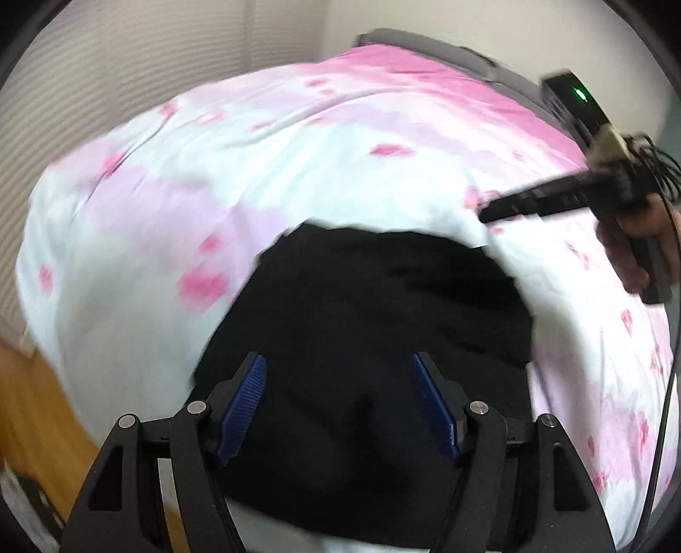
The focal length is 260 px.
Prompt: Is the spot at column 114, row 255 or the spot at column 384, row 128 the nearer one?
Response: The spot at column 114, row 255

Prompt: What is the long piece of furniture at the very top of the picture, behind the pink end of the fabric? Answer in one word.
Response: Headboard

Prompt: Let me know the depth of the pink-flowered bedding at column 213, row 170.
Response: 30.0 centimeters

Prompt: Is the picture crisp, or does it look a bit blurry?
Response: It looks rather blurry, especially around the fabric and background.

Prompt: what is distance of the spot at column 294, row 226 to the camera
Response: 26.7 centimeters

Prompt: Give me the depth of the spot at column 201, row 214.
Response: 26.6 centimeters

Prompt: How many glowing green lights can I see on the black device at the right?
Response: Just one

